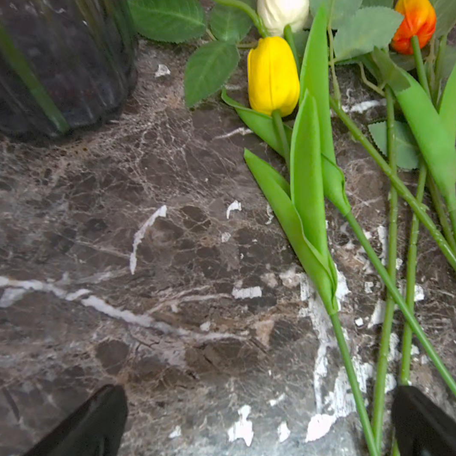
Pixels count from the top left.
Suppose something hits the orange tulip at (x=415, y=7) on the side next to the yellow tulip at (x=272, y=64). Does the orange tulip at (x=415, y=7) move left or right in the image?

right

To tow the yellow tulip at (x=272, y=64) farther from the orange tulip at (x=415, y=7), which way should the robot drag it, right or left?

left

